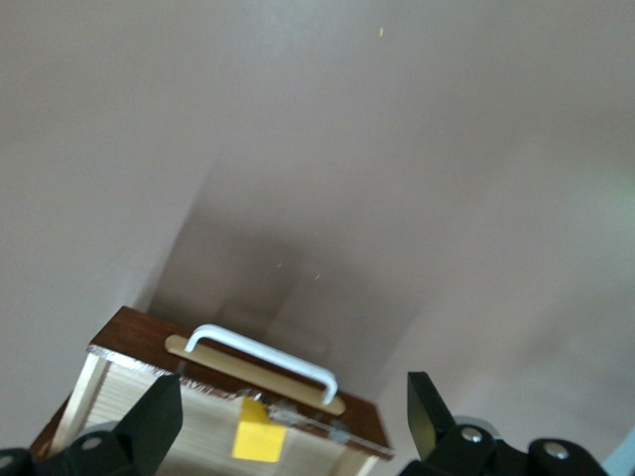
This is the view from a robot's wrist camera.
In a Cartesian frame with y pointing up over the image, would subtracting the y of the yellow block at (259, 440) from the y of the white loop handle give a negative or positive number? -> positive
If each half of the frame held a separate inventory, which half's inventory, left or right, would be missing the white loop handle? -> right
